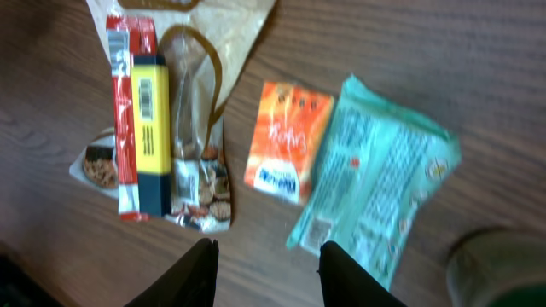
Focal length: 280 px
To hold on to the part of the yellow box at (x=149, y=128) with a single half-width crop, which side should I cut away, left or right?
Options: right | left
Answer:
right
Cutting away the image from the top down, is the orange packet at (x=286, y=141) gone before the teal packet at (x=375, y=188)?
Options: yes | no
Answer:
yes
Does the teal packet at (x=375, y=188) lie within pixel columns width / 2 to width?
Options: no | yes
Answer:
yes
